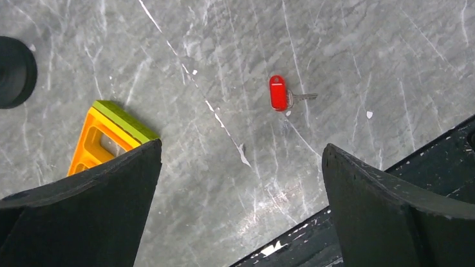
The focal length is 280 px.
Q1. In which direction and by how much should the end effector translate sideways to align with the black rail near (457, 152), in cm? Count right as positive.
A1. 26.9

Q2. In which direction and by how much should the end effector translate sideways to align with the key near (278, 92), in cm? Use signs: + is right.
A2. 3.9

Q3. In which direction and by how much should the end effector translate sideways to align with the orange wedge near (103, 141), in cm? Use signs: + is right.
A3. -21.4

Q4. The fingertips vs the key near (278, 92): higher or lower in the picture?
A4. lower

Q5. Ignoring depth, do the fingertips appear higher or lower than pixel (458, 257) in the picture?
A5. higher

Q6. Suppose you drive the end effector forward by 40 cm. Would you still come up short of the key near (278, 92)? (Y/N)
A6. N

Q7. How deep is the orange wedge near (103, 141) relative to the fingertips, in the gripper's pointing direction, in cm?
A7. 14.2

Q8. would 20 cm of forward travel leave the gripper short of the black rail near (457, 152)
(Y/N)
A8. N

